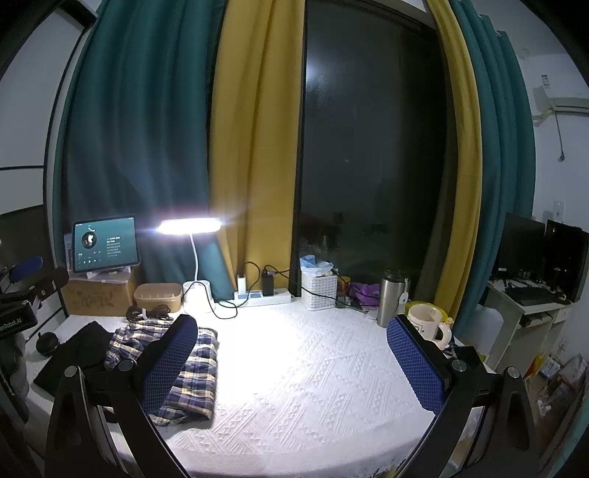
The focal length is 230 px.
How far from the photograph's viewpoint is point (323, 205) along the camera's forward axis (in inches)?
29.93

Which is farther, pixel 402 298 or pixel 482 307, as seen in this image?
pixel 482 307

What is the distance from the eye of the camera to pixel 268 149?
0.60m

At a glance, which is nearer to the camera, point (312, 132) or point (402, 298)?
point (402, 298)

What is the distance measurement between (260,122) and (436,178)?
0.70m

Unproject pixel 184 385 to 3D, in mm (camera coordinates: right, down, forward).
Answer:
(-203, 253, 342)

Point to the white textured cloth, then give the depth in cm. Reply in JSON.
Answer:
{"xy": [313, 379], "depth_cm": 41.7}

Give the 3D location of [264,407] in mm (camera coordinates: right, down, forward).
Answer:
(-51, 284, 344)

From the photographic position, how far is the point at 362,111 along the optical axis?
715 millimetres

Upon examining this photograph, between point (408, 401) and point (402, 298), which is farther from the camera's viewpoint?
point (402, 298)

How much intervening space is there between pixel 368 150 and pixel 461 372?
0.84 m

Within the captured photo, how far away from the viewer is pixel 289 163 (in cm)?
61.6

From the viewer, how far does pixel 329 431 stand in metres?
0.29

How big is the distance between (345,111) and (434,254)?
65.3 cm

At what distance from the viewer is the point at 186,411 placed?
0.948 ft

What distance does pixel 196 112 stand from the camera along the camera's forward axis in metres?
0.48

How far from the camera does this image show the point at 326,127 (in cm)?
70.1

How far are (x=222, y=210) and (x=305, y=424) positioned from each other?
53.8cm
